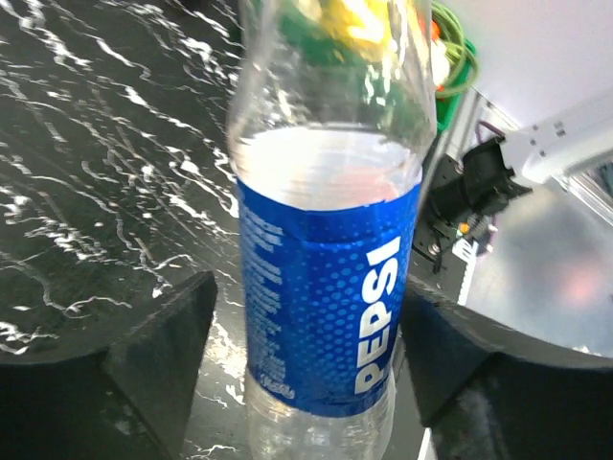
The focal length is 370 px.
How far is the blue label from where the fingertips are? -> About 6.0 centimetres.
